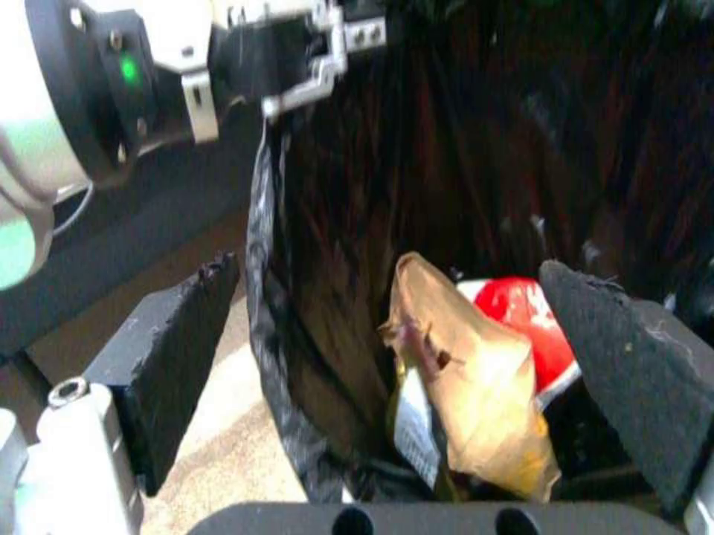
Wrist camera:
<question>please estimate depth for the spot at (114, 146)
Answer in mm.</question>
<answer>168 millimeters</answer>
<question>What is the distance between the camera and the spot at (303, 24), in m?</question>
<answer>0.183 meters</answer>
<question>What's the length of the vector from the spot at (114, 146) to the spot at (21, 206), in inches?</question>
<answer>1.7 inches</answer>
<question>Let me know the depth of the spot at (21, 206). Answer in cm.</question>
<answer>15.8 centimeters</answer>
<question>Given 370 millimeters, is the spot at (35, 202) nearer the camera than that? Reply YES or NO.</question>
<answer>YES</answer>
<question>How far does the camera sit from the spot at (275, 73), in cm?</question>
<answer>17.5 centimeters</answer>
